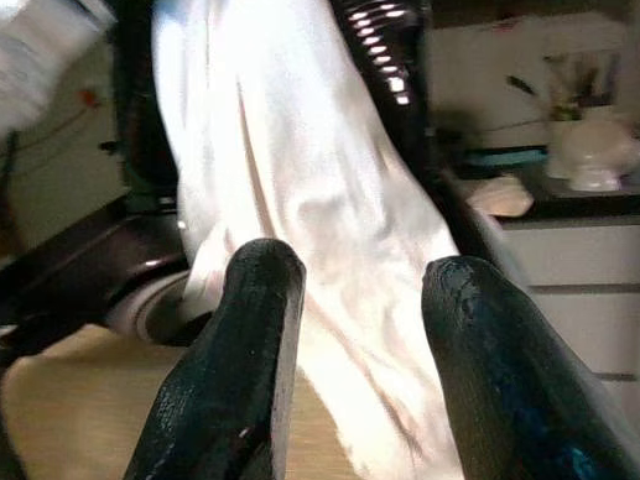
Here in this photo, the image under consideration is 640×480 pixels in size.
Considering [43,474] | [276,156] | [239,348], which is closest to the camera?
[239,348]

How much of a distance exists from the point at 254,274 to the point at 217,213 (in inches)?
12.30

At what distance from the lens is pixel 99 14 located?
30.7cm

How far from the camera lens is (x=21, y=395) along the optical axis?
1.468ft

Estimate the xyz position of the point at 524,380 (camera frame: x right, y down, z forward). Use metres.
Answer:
(0.026, 0.018, 0.063)

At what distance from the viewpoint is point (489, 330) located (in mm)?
72

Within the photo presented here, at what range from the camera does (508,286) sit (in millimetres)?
82

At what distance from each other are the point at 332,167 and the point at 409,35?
334 millimetres

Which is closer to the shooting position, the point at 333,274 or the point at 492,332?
the point at 492,332

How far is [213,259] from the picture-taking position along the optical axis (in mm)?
404

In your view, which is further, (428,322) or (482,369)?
(428,322)

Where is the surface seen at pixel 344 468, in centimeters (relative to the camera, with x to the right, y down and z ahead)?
(1.9, 17.7, 39.1)

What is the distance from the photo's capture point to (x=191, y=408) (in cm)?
6.0

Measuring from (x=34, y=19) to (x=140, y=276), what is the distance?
0.51 meters

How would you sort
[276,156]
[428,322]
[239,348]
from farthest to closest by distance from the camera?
[276,156], [428,322], [239,348]

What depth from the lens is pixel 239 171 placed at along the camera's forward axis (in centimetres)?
36.5

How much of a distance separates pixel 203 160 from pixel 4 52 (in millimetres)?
140

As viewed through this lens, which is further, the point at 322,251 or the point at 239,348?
the point at 322,251

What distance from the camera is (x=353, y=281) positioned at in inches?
14.37

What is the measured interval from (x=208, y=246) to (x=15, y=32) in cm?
19.3

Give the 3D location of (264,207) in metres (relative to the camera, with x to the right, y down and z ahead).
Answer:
(-0.041, -0.025, 0.367)

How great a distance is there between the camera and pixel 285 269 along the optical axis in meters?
0.09

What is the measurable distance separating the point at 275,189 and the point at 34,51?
0.563ft
